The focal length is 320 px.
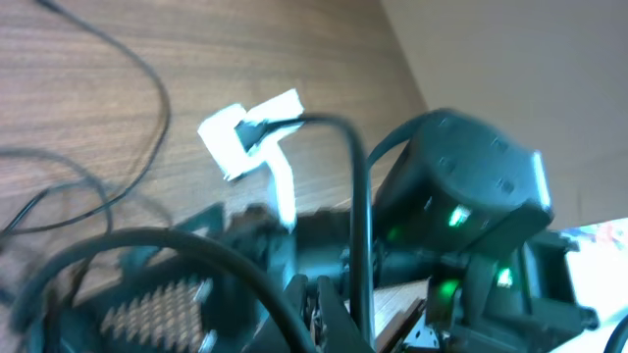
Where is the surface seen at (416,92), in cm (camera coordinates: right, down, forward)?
(27.3, -22.7, 85.0)

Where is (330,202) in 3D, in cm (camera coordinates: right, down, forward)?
(2.4, 3.9, 49.3)

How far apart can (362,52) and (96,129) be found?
57.4 cm

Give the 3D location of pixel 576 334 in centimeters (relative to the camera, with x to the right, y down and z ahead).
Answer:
(14.0, 8.4, 16.8)

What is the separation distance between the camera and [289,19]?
0.57 meters

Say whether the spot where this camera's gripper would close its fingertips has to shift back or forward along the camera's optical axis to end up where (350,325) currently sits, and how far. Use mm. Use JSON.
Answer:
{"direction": "back", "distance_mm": 32}

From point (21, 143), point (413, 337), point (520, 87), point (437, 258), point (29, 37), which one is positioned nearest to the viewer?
point (437, 258)

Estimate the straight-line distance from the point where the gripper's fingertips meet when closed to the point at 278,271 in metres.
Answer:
0.06

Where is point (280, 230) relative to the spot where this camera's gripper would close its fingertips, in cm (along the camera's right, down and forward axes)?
(-1.6, -0.8, 5.9)

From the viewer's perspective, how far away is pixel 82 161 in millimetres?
289

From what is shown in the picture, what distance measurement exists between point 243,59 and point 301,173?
187mm

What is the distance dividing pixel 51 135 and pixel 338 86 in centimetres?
45.1

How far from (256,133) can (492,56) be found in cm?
77.9

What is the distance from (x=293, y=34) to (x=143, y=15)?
258mm

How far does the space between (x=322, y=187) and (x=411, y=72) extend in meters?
0.55

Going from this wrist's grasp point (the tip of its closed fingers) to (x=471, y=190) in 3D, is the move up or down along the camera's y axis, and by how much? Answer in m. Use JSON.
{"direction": "up", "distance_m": 0.028}

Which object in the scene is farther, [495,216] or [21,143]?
[21,143]

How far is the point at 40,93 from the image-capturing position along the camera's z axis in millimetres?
284

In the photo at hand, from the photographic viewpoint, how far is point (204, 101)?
397 millimetres

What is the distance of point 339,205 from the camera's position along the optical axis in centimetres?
50.6

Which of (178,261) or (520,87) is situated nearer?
(178,261)

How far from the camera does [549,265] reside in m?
0.19

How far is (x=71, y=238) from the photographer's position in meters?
0.27

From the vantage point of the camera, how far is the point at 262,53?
1.623 ft

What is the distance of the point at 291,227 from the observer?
0.18 meters

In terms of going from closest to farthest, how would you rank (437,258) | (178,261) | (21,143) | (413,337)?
(178,261), (437,258), (21,143), (413,337)

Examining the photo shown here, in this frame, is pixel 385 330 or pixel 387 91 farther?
pixel 387 91
